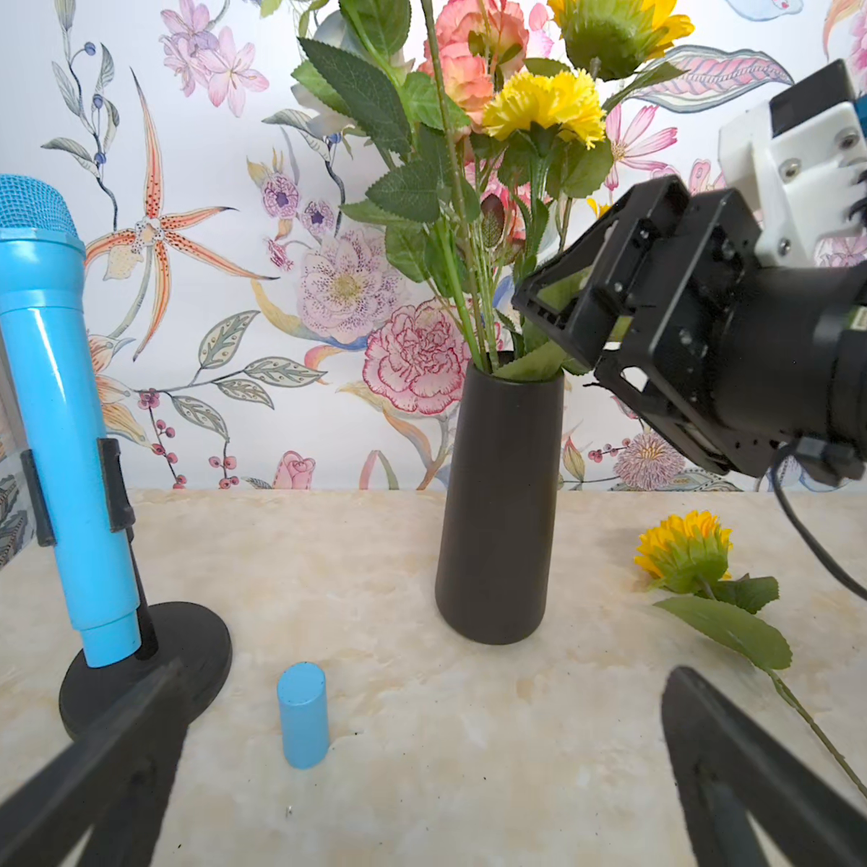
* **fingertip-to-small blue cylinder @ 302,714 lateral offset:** 75 millimetres left
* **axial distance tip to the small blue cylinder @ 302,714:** 124 millimetres
